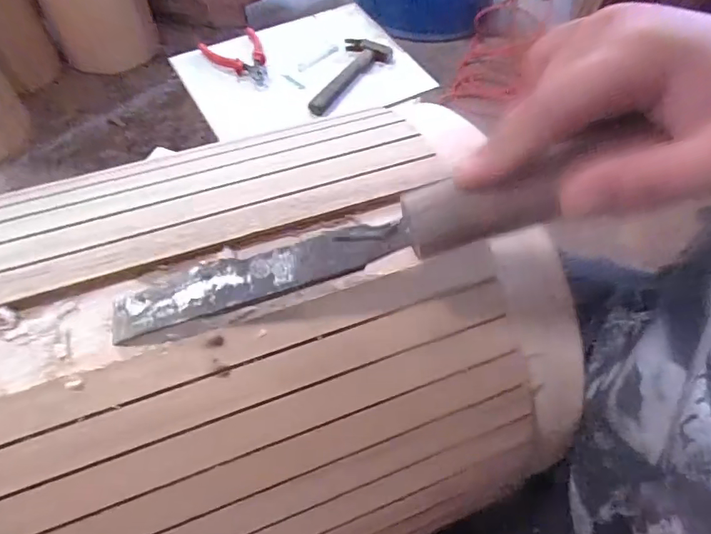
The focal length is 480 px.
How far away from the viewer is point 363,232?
218 mm

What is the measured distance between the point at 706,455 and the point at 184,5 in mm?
1962

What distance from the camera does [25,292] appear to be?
0.219 m

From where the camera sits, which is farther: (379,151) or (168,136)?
(168,136)

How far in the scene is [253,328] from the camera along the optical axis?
0.737 ft

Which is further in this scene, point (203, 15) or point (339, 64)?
point (203, 15)

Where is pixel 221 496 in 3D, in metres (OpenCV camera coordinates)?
(-0.061, 0.105, 0.219)

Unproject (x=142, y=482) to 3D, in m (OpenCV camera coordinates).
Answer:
(-0.093, 0.094, 0.209)

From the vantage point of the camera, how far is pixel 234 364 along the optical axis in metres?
0.220

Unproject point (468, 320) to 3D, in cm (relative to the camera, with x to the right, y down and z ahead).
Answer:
(5.8, 2.8, 24.7)

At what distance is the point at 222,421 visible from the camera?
21.8 cm

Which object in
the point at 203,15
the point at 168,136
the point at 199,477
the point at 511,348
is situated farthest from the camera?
the point at 203,15

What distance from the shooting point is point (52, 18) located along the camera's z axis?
1.614 meters

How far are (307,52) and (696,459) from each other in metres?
0.903

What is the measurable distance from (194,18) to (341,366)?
1.855 meters

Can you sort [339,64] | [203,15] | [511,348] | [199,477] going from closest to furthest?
[199,477] → [511,348] → [339,64] → [203,15]

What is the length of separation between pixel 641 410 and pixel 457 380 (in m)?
0.095

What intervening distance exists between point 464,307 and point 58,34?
198.9 cm

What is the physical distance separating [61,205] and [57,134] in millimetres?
1342

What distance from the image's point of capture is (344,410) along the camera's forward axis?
231mm

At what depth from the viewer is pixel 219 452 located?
0.217 metres

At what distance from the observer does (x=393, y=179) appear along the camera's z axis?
0.267 meters

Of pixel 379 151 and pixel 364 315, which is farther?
pixel 379 151
